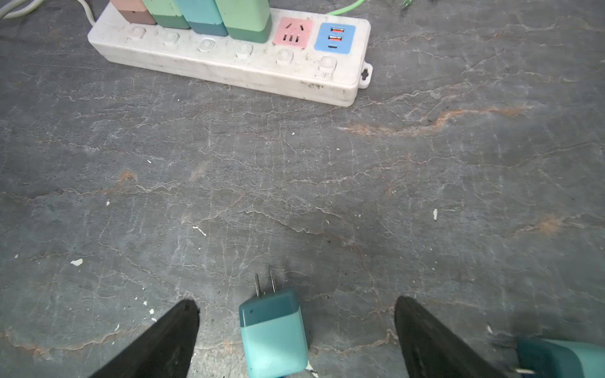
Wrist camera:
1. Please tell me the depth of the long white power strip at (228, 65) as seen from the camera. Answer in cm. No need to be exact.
21 centimeters
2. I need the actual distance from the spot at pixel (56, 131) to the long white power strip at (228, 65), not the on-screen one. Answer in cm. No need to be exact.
22 centimeters
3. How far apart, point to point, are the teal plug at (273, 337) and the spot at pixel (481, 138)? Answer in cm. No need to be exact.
24 centimeters
